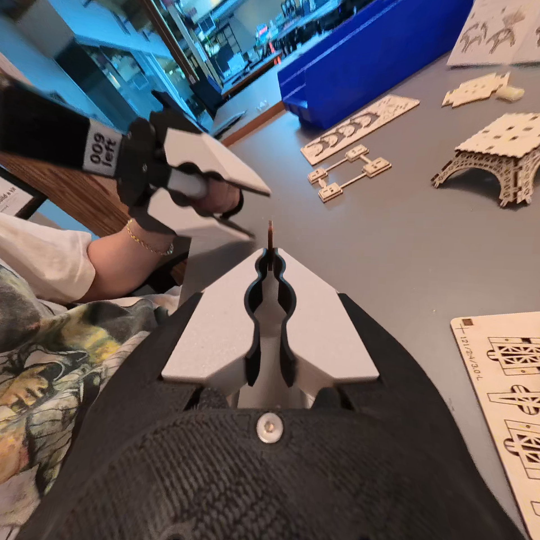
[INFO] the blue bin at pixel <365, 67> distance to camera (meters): 0.372
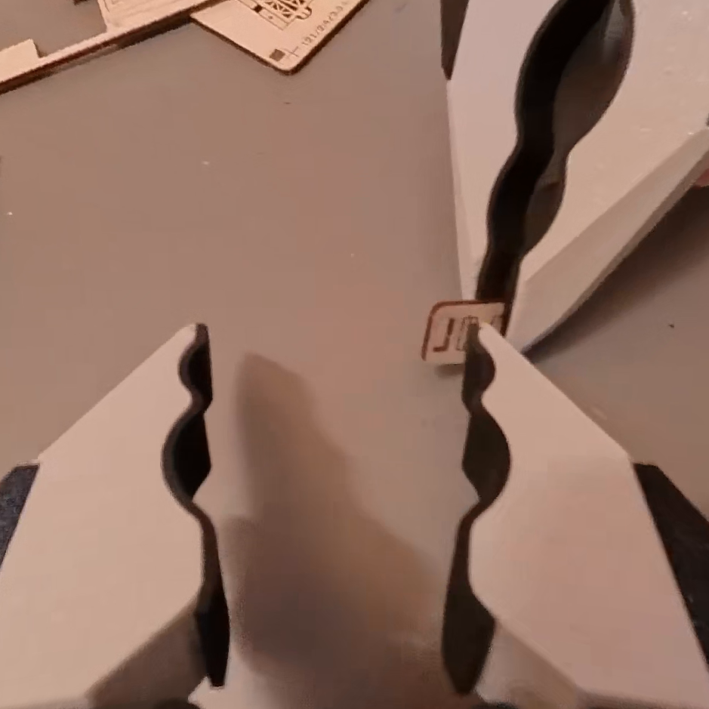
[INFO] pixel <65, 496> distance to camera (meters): 0.084
